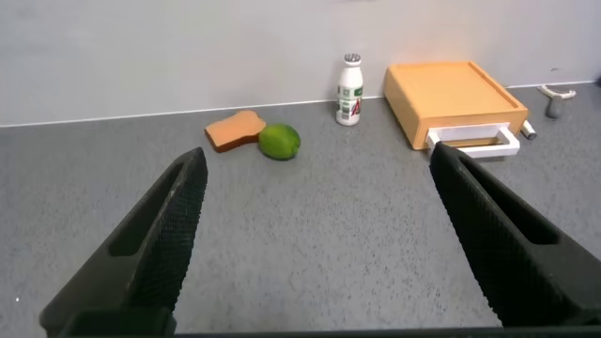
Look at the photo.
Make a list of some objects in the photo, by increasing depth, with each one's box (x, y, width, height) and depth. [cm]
green lime: [258, 124, 42, 36], 55.0 cm
white bottle: [336, 54, 27, 72], 58.6 cm
wooden drawer box: [384, 61, 144, 88], 58.7 cm
bread slice: [205, 110, 61, 42], 63.0 cm
peeler with gray handle: [539, 84, 38, 35], 64.3 cm

